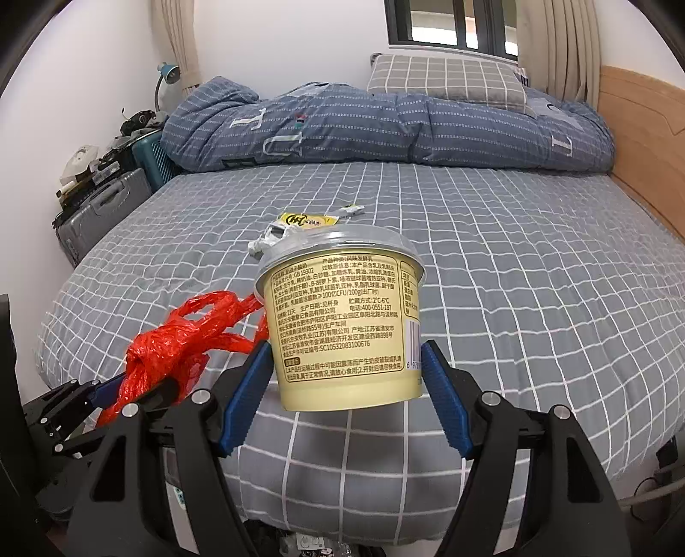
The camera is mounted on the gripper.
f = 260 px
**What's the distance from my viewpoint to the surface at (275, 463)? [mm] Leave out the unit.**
181

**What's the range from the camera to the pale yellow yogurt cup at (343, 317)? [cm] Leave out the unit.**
9.5

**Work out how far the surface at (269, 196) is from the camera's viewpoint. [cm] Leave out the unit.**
62.4

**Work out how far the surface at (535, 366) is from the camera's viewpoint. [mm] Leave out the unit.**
226

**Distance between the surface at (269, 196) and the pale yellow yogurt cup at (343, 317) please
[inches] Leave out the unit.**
23.9

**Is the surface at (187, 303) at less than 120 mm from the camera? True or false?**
false

